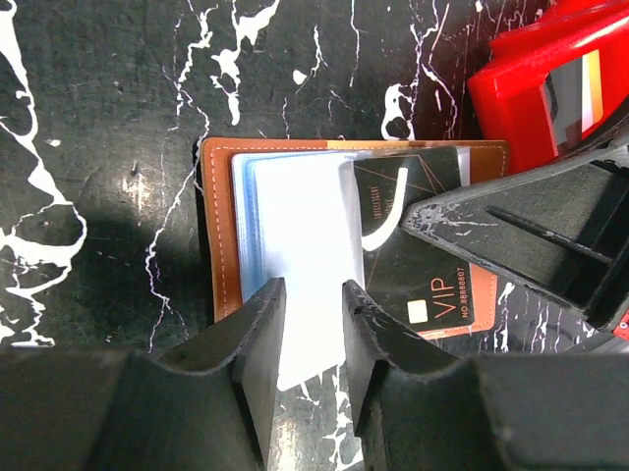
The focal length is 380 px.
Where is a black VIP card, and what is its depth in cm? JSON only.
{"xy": [418, 282], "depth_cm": 17.9}
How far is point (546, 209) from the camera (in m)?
0.157
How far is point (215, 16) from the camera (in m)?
0.135
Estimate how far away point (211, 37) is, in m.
0.135
